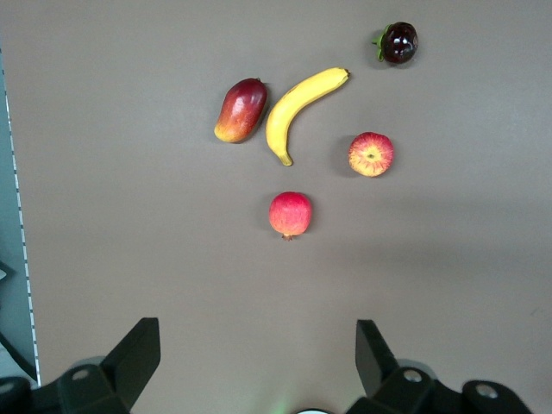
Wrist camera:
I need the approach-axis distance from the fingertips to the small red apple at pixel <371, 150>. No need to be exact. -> About 39 centimetres.
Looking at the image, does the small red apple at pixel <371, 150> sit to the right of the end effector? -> Yes.
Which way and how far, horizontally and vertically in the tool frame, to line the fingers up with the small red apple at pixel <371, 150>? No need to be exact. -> Right 16 centimetres; up 13 centimetres.
